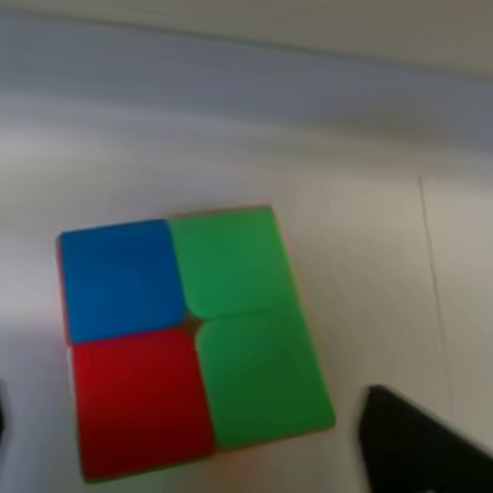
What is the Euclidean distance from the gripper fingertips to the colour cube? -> 0.8 centimeters
